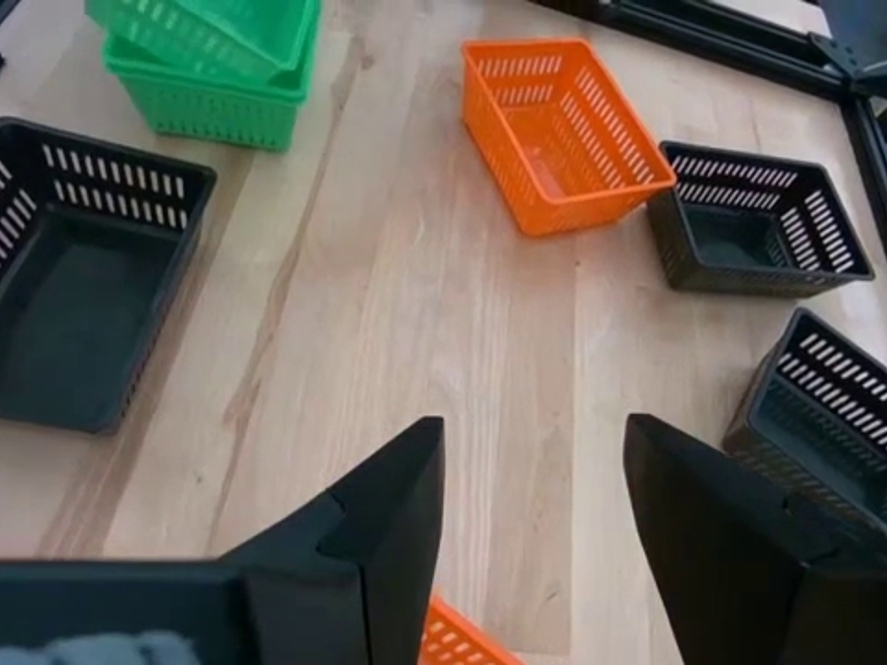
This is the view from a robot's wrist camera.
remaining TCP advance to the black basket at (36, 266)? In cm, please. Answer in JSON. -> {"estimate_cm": 22}
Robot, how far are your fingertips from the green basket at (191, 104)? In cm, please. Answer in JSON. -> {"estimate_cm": 34}
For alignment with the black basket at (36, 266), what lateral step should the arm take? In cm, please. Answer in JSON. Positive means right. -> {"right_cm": -25}
